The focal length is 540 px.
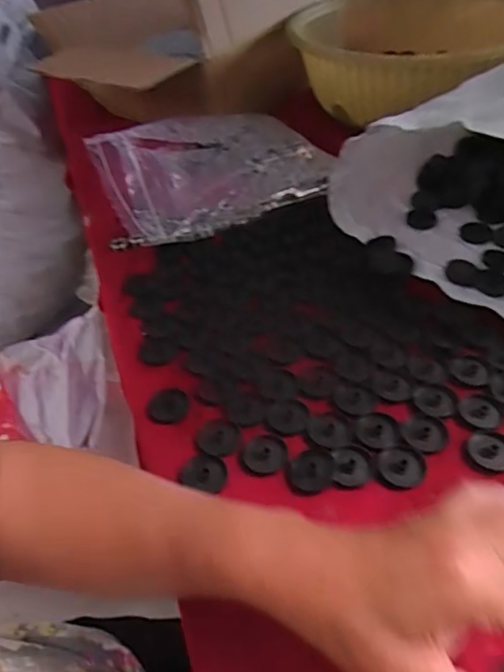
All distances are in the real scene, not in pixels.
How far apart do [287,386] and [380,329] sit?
4.00 inches

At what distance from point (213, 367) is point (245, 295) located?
0.329 ft

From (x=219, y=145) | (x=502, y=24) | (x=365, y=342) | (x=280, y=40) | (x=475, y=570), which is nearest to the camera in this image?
(x=475, y=570)

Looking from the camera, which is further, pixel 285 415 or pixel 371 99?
pixel 371 99

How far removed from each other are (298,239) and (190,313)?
0.152 meters

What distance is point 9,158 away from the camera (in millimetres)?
1186

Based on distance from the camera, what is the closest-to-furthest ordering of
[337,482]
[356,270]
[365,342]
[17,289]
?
1. [337,482]
2. [365,342]
3. [356,270]
4. [17,289]

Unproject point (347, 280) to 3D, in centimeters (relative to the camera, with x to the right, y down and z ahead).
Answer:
(9.4, -5.4, 53.2)

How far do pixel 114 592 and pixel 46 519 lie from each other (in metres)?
0.056

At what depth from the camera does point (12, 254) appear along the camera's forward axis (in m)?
1.330

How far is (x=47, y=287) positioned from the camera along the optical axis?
1379mm

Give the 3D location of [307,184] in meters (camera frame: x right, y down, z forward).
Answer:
(0.067, -0.182, 0.645)

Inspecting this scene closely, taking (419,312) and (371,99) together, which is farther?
(371,99)

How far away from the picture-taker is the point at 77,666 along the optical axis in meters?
0.405

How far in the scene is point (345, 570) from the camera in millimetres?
232

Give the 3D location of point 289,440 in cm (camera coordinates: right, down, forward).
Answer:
(2.9, 7.9, 40.8)

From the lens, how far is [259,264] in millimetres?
572

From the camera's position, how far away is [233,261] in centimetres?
58.1

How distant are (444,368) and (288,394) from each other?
0.130 metres

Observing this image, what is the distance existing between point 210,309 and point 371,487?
236 mm

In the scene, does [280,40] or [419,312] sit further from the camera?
[280,40]

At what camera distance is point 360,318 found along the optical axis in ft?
1.603

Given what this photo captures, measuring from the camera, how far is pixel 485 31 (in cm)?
105.8
